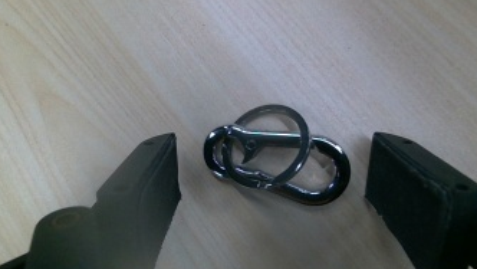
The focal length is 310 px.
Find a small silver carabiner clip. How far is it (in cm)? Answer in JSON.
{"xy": [255, 140], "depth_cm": 10.6}
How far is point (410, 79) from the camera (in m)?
0.11
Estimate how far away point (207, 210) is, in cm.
11.2
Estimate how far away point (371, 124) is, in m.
0.11
